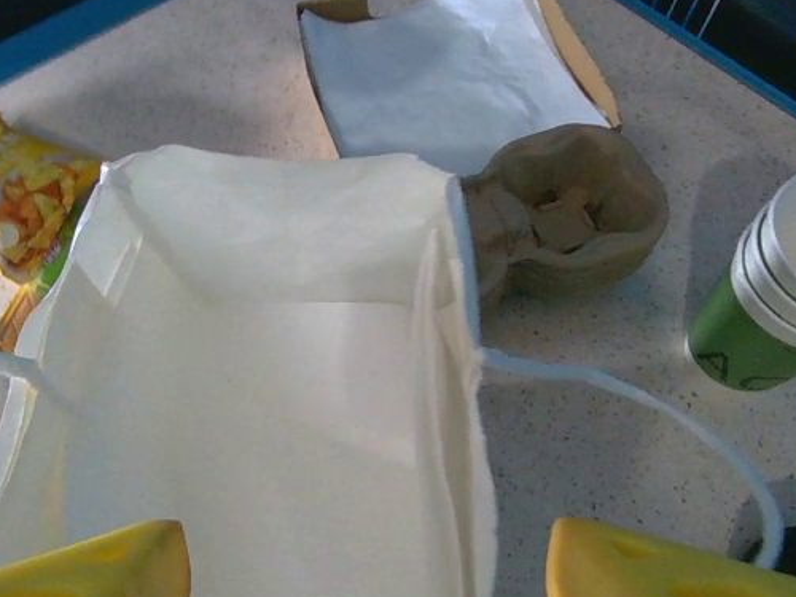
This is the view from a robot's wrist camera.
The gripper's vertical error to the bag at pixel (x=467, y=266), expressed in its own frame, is 9 mm up.
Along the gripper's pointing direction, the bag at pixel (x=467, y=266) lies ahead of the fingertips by 93 mm.
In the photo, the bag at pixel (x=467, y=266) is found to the right of the gripper.
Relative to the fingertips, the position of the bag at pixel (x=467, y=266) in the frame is higher.
